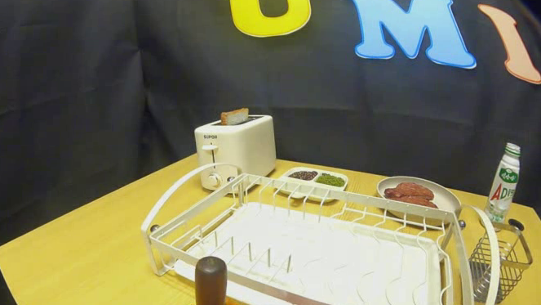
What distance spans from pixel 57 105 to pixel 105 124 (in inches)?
8.46

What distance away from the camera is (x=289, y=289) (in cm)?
28.0

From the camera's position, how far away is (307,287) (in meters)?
0.283

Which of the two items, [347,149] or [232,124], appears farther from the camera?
[347,149]

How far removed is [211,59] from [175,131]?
0.358 metres

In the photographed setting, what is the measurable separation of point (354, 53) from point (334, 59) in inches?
2.53

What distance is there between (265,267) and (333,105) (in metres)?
0.589

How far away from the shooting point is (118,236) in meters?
0.403

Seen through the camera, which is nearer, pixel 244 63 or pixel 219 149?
pixel 219 149

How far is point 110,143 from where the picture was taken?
0.886 meters

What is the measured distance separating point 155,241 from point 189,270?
6.7 cm

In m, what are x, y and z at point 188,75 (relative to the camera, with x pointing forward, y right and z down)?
(0.930, -0.283, -0.338)

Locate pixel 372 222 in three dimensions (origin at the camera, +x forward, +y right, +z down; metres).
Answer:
(0.452, 0.192, 0.134)

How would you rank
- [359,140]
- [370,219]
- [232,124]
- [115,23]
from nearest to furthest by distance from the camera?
[370,219]
[232,124]
[359,140]
[115,23]

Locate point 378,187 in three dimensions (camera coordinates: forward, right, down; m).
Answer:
(0.573, 0.248, 0.079)

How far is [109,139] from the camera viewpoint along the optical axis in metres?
0.882

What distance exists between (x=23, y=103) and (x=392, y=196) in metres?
1.085

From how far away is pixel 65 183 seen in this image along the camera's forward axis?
28.49 inches

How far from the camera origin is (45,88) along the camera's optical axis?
25.15 inches

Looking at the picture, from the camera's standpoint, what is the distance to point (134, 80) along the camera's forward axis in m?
0.957

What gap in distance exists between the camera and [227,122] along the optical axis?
619 mm

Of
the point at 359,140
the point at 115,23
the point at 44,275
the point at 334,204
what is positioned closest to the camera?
the point at 44,275

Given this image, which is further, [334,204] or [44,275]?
[334,204]
